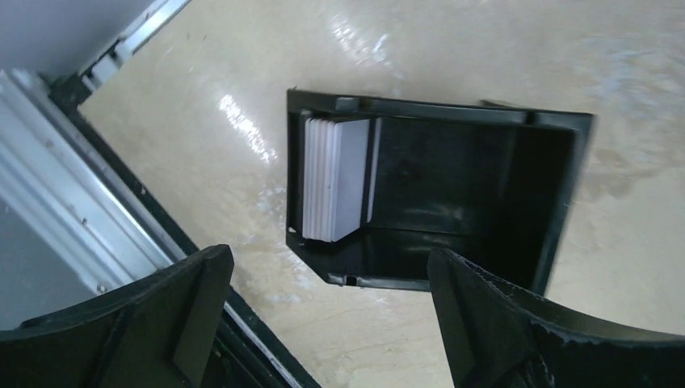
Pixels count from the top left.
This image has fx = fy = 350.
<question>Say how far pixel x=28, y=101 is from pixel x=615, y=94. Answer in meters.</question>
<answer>That's roughly 0.458 meters.</answer>
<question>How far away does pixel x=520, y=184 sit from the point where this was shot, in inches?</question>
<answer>Depth: 9.7 inches.</answer>
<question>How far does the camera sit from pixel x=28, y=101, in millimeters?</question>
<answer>Approximately 282 millimeters.</answer>
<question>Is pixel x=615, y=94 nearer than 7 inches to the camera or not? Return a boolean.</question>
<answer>False</answer>
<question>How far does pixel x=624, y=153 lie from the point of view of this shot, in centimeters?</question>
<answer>It's roughly 26.0 centimeters from the lens.</answer>
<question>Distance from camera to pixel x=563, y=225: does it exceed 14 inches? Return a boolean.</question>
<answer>False</answer>
